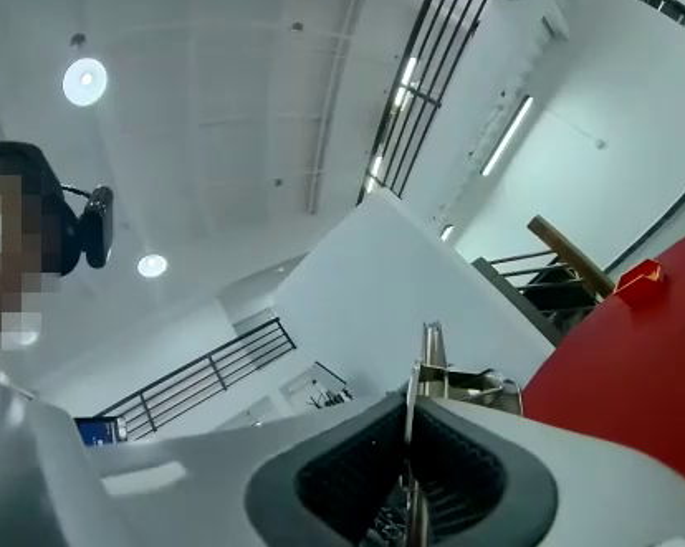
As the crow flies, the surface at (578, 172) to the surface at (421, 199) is 2.23 meters.
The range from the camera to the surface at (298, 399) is 4.64 meters.
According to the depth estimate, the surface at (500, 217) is 3.39 meters from the camera.
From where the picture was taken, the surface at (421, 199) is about 3.28 meters away.
